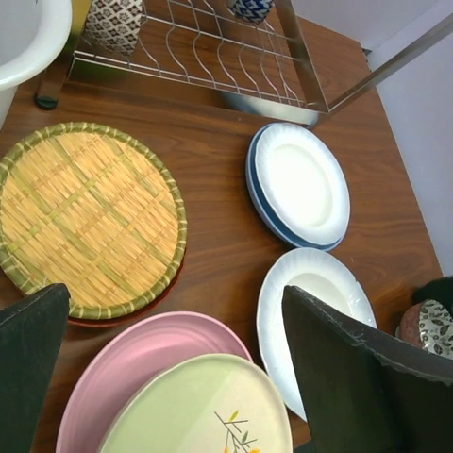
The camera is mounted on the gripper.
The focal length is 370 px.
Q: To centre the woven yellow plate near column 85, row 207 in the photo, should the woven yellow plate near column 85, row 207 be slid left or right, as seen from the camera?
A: right
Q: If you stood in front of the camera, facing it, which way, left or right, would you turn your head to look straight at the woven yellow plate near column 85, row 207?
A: right
